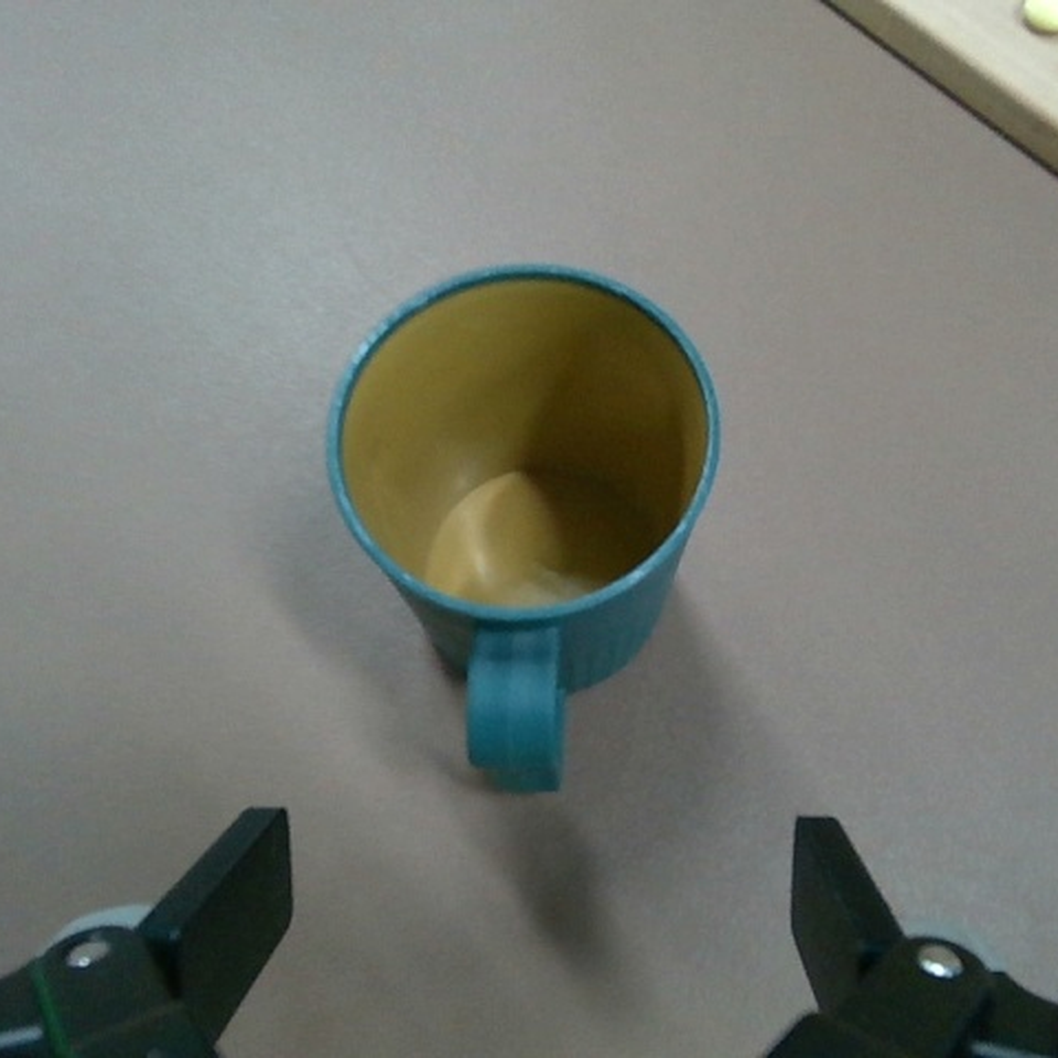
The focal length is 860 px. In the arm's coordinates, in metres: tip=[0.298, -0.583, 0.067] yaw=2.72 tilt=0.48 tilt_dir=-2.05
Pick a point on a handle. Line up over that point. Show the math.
Handle: pixel (514, 666)
Spot straight below the gripper: (554, 871)
Error right in the picture ~ -0.006 m
Error up in the picture ~ 0.036 m
Picture right, in the arm's axes = (cos(yaw), sin(yaw)) = (cos(2.72), sin(2.72)) = (-0.912, 0.409)
Picture up, in the arm's axes = (-sin(yaw), cos(yaw)) = (-0.409, -0.912)
Move = error right * picture right + error up * picture up = -0.006 * (-0.912, 0.409) + 0.036 * (-0.409, -0.912) = (-0.009, -0.035) m
Goal = tip + move = (0.298, -0.583) + (-0.009, -0.035) = (0.289, -0.618) m
Length of the move = sqrt((-0.009)**2 + (-0.035)**2) = 0.036 m
Lined up before the move (within 0.02 m)? 0.036 >= 0.02, so no
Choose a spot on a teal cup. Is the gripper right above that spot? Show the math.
Teal cup: pixel (525, 430)
Spot straight below the gripper: (554, 871)
Error right in the picture ~ -0.009 m
Error up in the picture ~ 0.122 m
Picture right, in the arm's axes = (cos(yaw), sin(yaw)) = (cos(2.72), sin(2.72)) = (-0.912, 0.409)
Picture up, in the arm's axes = (-sin(yaw), cos(yaw)) = (-0.409, -0.912)
Move = error right * picture right + error up * picture up = -0.009 * (-0.912, 0.409) + 0.122 * (-0.409, -0.912) = (-0.042, -0.115) m
Goal = tip + move = (0.298, -0.583) + (-0.042, -0.115) = (0.256, -0.698) m
Length of the move = sqrt((-0.042)**2 + (-0.115)**2) = 0.122 m
Lined up (within 0.02 m)? 0.122 >= 0.02, so no
